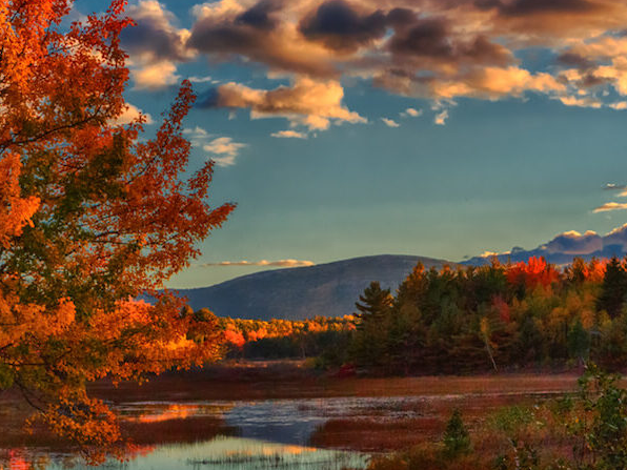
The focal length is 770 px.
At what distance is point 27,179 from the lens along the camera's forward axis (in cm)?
1476

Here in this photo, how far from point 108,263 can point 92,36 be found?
550cm

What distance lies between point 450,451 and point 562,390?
49.4 metres

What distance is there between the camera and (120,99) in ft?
56.7

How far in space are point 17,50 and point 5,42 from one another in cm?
26

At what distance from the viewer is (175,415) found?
59496 mm

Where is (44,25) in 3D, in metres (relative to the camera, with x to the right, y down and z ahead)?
(-5.93, -4.62, 16.97)

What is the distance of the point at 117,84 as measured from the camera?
17543 millimetres

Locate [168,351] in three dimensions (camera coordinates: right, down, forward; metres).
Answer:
(-3.28, 2.65, 17.45)

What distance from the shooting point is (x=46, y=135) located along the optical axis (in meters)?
16.4

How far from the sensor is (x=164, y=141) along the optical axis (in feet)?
59.5

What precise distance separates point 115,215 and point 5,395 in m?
65.7

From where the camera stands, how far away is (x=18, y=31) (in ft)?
54.3

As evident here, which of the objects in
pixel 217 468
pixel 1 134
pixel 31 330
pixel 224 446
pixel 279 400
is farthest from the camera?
pixel 279 400

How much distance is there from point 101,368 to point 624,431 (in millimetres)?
10391

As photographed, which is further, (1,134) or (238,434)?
(238,434)

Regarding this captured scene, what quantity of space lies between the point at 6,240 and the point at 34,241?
2.91 ft

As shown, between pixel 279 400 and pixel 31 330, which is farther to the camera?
pixel 279 400

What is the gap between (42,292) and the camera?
1483 cm

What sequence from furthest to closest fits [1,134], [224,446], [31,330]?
[224,446] > [1,134] > [31,330]

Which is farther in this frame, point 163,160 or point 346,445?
point 346,445

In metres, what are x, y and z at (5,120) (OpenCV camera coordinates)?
(-6.51, -2.43, 16.27)

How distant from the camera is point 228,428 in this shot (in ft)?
162
